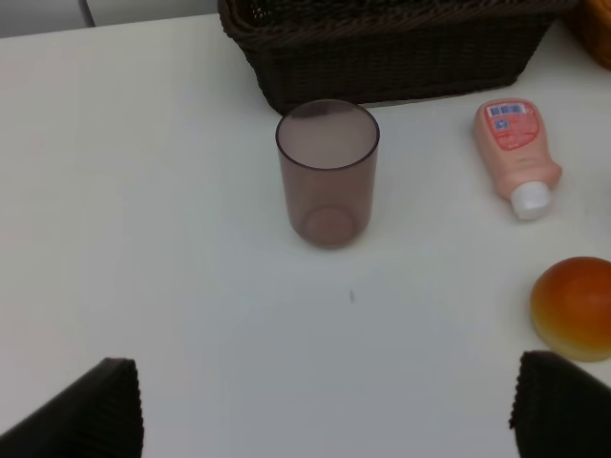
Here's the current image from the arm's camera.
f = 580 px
Right now, the peach-like fruit at (574, 306) is 27 cm from the gripper tips.
Compared with the fingertips, the pink tube at (516, 153) sits off to the side by 16 cm to the right.
Only counting the approach direction, the pink tube at (516, 153) is forward of the fingertip plane by 33 cm.
The distance from the fingertips to the mauve cup at (327, 173) is 24 cm.
